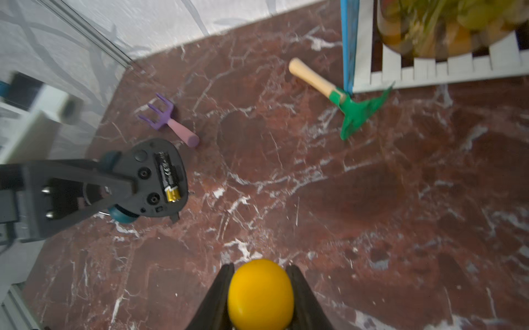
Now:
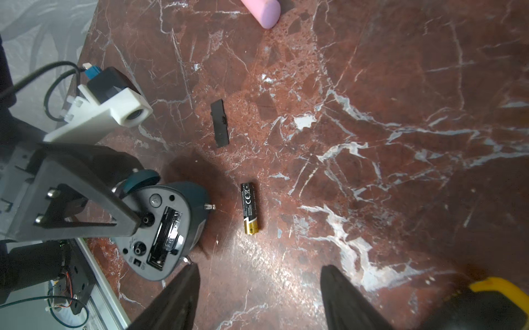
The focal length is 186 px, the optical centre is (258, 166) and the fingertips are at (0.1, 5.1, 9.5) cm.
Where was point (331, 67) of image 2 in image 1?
[227, 160]
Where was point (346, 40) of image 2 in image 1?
[231, 146]
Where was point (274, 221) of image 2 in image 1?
[211, 261]
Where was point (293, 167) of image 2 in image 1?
[216, 221]
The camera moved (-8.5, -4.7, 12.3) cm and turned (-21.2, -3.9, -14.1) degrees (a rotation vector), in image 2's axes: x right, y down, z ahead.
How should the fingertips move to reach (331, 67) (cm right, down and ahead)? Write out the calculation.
In image 1: (227, 160)
Lens distortion: small
Corrected for the turn = (227, 160) rotated by (21.2, 3.9, 14.1) degrees = (249, 81)
Disparity in x = 249 - 331 = -82 px
Pixels from centre = 249 - 258 = -9 px
Depth = (focal length × move right - pixels from centre × move ahead) / disparity = (186 × (-8.5) - (-9) × 12.3) / (-82) = (-1581 - (-110.7)) / (-82) = -1470.3 / (-82) = 17.9 cm
Right of the camera ≈ 7.1 cm
Down from the camera ≈ -8.9 cm
Offset = (right, down, depth) - fingertips = (7.1, -8.9, 17.9) - (0.1, 5.1, 9.5) = (7.0, -14.0, 8.4) cm
Would closing now pinch that exact spot? no
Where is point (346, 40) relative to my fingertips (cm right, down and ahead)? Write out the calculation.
In image 1: (231, 146)
Lens distortion: small
Corrected for the turn = (231, 146) rotated by (21.2, 3.9, 14.1) degrees = (257, 66)
Disparity in x = 257 - 346 = -89 px
Pixels from centre = 257 - 258 = -1 px
Depth = (focal length × move right - pixels from centre × move ahead) / disparity = (186 × (-8.5) - (-1) × 12.3) / (-89) = (-1581 - (-12.3)) / (-89) = -1568.7 / (-89) = 17.6 cm
Right of the camera ≈ 8.4 cm
Down from the camera ≈ -11.1 cm
Offset = (right, down, depth) - fingertips = (8.4, -11.1, 17.6) - (0.1, 5.1, 9.5) = (8.3, -16.2, 8.1) cm
Would closing now pinch that exact spot? no
